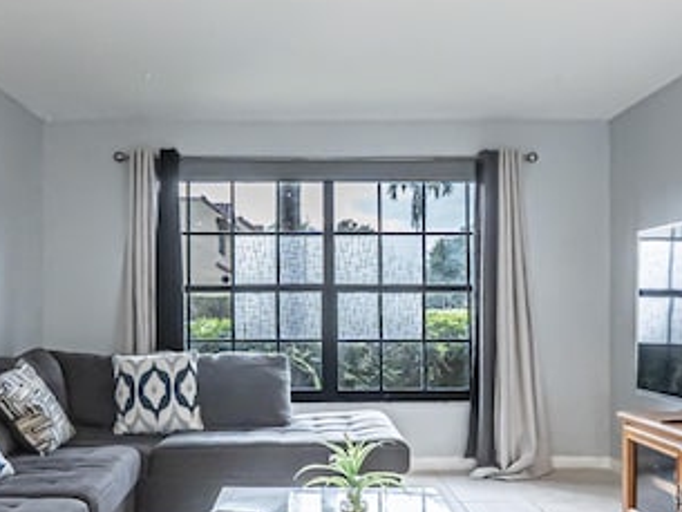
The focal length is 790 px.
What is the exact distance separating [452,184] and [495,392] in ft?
4.61

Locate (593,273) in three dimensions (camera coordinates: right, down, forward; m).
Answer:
(1.67, 0.13, 5.28)

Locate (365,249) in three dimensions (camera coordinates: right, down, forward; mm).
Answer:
(162, -38, 5323)

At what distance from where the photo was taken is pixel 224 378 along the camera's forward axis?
4410 mm

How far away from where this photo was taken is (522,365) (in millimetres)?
5069

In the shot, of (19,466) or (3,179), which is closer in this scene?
(19,466)

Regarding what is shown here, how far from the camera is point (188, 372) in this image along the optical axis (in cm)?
434

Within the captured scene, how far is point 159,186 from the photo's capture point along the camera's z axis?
511 centimetres

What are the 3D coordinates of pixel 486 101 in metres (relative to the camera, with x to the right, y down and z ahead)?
(0.87, -0.92, 4.83)

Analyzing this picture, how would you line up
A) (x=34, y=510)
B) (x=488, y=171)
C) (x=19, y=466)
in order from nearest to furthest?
1. (x=34, y=510)
2. (x=19, y=466)
3. (x=488, y=171)

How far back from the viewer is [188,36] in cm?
364

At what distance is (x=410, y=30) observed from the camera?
11.7ft

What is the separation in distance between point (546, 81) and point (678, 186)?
0.92 metres

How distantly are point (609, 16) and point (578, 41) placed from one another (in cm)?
33

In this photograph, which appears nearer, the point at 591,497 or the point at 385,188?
the point at 591,497

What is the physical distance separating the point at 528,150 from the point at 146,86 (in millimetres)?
2487

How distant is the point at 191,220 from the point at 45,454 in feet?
6.96

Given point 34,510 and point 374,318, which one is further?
point 374,318

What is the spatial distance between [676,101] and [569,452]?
230 centimetres

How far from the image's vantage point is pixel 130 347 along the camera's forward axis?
497 centimetres

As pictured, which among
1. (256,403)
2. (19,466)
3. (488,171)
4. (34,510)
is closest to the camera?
(34,510)

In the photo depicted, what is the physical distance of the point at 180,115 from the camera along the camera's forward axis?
5063mm

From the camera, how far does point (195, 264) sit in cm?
526
